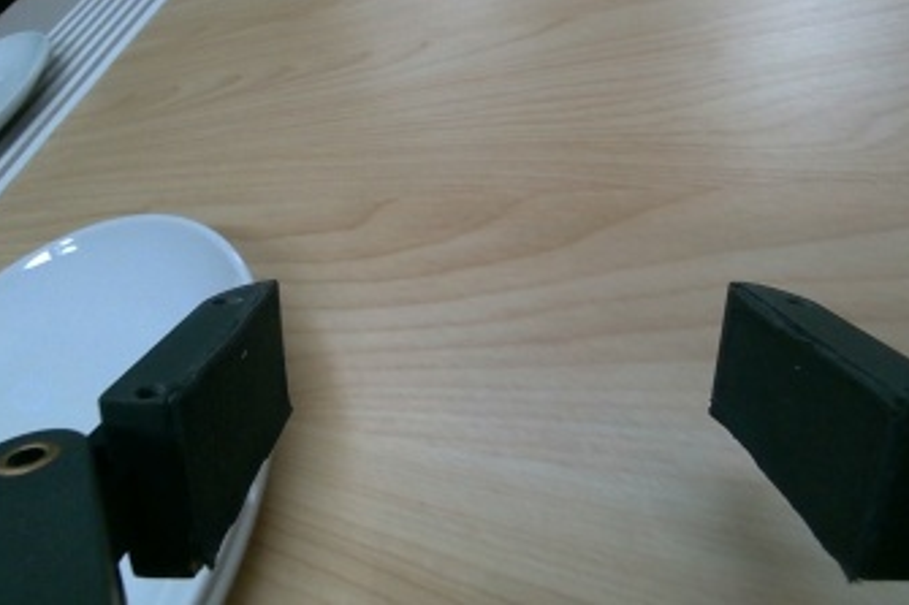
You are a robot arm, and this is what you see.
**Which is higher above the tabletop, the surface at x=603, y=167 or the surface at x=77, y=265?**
the surface at x=77, y=265

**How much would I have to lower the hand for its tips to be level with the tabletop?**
49 mm

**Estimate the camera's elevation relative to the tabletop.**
142 mm

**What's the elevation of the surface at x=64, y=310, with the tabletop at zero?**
16 mm

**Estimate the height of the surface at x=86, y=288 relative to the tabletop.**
16 mm

